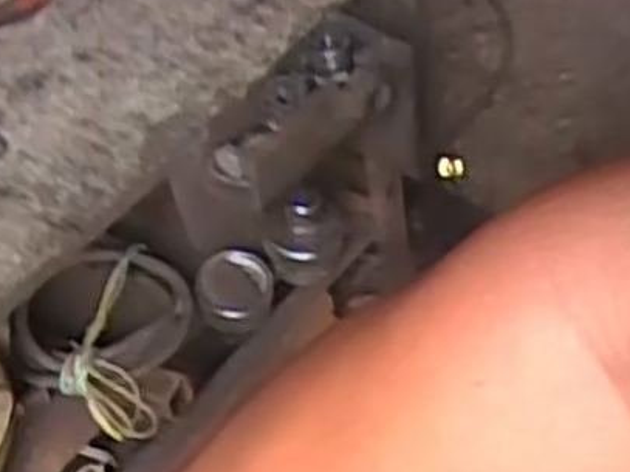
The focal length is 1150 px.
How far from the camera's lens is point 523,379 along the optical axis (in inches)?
11.80

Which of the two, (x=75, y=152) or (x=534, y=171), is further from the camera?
(x=534, y=171)

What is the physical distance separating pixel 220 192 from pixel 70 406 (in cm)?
20.4

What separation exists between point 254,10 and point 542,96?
42.2 cm

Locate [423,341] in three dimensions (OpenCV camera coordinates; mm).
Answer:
(30, 29, 314)

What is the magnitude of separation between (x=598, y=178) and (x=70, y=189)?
0.335m

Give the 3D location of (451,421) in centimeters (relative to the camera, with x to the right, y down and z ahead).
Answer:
(3.7, 5.1, 31.1)

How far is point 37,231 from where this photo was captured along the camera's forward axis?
55.7cm

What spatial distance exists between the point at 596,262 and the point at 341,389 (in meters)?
0.088

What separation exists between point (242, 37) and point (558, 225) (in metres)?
0.367

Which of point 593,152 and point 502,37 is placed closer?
point 593,152

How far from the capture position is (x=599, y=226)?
0.944 feet

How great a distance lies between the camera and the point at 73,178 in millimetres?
576

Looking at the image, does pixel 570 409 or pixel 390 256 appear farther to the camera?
pixel 390 256

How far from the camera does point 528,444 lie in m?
0.309

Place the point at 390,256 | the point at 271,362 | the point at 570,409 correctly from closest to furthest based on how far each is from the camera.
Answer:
the point at 570,409
the point at 271,362
the point at 390,256

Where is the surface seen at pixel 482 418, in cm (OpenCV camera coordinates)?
(4.5, 5.0, 30.9)

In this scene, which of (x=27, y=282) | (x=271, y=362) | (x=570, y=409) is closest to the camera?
(x=570, y=409)

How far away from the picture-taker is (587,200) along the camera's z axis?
0.296 m

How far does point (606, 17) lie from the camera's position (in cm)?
106.6

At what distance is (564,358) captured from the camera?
0.966ft

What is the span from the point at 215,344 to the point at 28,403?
0.465 feet

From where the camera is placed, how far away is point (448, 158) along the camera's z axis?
94.8cm
